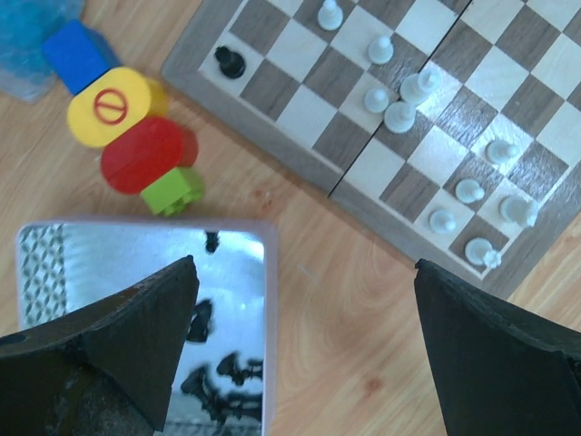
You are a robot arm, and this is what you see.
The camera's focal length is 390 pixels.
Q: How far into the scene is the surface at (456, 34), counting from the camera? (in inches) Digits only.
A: 9.7
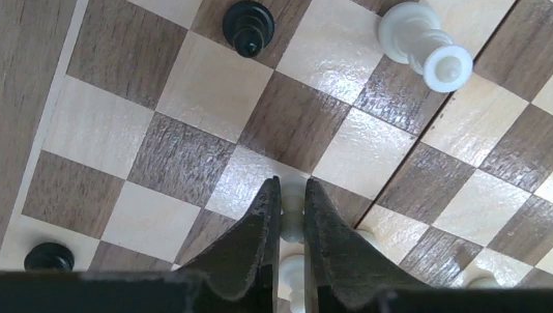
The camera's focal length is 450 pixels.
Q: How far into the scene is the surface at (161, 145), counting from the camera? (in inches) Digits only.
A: 6.2
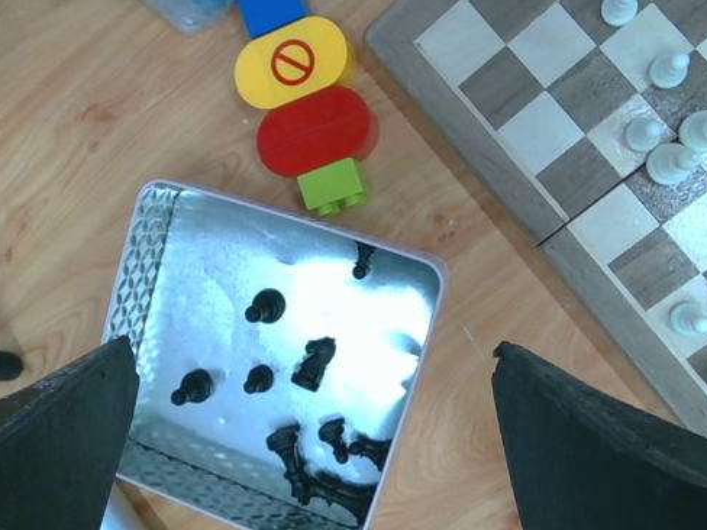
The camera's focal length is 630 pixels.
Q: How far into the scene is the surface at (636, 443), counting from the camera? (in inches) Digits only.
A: 3.5
